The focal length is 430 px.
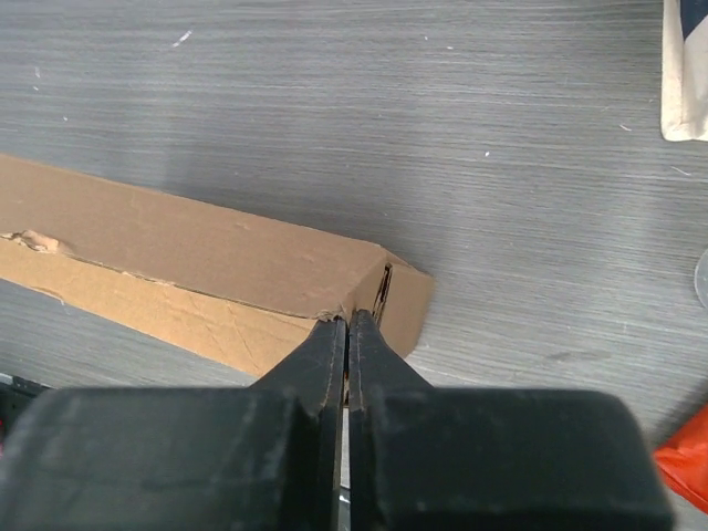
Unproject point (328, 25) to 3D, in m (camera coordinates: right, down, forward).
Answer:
(-0.024, -0.206, 0.371)

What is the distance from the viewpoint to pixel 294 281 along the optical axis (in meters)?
0.154

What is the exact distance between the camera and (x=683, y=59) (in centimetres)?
29.0

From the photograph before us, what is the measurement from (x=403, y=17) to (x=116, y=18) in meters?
0.298

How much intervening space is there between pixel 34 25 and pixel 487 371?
580 millimetres

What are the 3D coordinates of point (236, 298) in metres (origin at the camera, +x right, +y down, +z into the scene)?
(-0.041, 0.011, 0.149)

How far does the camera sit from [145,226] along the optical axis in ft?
0.616

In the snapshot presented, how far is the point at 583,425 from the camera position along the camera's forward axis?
3.3cm

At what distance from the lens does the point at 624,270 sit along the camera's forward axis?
306mm

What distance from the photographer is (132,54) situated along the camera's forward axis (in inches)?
16.92

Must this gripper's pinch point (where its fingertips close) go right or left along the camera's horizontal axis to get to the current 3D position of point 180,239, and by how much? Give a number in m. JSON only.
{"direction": "left", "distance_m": 0.070}

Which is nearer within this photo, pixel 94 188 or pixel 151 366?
pixel 94 188

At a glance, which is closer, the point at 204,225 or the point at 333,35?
the point at 204,225

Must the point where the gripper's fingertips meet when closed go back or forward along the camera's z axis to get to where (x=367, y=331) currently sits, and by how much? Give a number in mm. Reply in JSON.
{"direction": "back", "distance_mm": 32}

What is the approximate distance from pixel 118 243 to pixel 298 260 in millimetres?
77

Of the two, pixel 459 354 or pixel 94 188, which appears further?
pixel 459 354

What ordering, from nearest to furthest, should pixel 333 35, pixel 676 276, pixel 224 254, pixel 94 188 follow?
pixel 224 254 → pixel 94 188 → pixel 676 276 → pixel 333 35

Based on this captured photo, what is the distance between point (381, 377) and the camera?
86 mm

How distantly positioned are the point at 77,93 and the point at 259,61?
213 mm

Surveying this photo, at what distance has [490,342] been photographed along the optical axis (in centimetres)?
33.2

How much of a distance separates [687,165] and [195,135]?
40.1cm

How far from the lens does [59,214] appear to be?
0.198 metres

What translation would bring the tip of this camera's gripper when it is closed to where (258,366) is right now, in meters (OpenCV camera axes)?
(-0.034, 0.020, 0.014)

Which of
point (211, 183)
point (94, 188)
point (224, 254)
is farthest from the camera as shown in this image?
point (211, 183)

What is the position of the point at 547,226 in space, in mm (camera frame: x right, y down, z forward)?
(142, -29, 321)

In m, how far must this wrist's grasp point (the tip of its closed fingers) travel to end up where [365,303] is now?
0.014

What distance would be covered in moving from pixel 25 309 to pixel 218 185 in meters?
0.272
